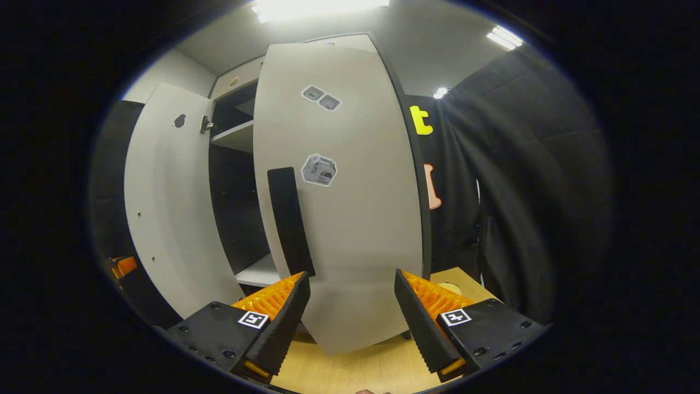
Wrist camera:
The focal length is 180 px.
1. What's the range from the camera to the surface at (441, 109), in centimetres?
107.7
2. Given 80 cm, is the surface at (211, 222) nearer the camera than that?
Yes
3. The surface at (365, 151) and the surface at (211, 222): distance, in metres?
0.416
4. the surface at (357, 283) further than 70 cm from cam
No
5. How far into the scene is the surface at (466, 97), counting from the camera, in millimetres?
765
